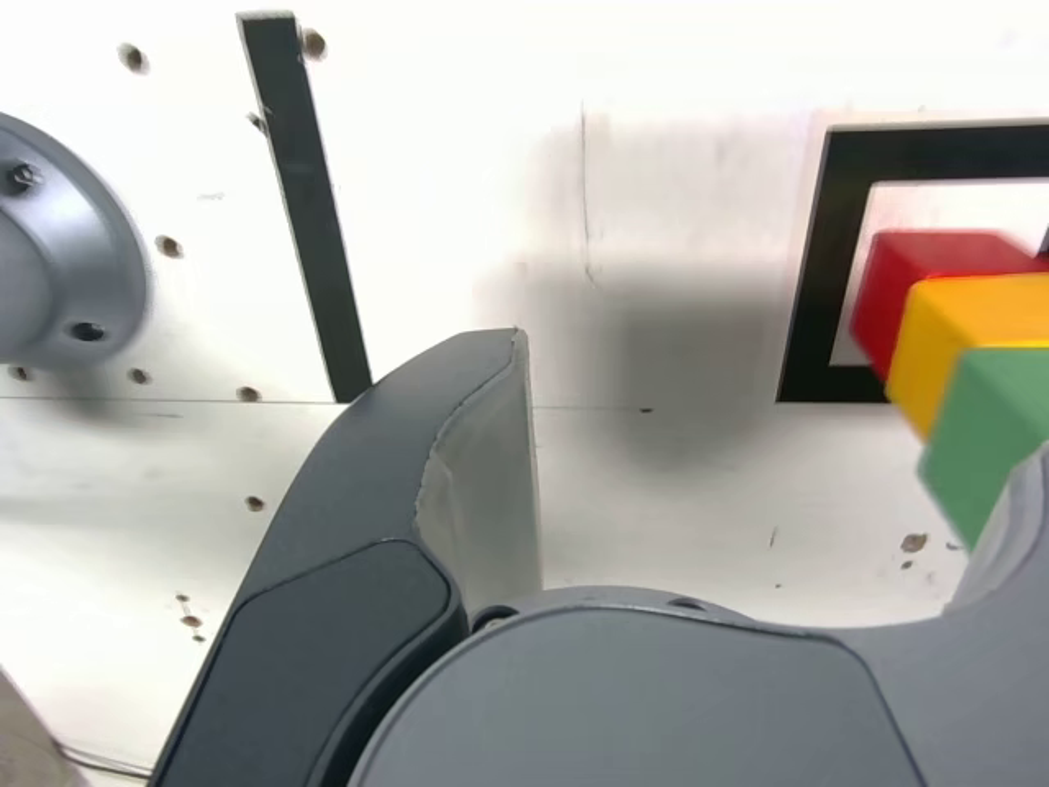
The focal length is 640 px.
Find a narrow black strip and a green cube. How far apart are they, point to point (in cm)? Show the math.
Narrow black strip: at (271, 36), depth: about 20.8 cm
Green cube: at (992, 422), depth: about 14.9 cm
Offset in the image plane: about 22.9 cm
Depth offset = 20.8 - 14.9 = 5.9 cm
Total distance = sqrt(offset in the image plane^2 + depth offset^2) = sqrt(22.9^2 + 5.9^2) = 23.6 cm
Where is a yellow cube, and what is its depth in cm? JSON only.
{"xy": [953, 315], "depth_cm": 17.4}
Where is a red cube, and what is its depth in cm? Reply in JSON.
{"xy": [905, 258], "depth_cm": 20.5}
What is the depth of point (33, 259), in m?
0.234
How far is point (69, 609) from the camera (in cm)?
38.7
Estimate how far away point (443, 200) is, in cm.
23.1
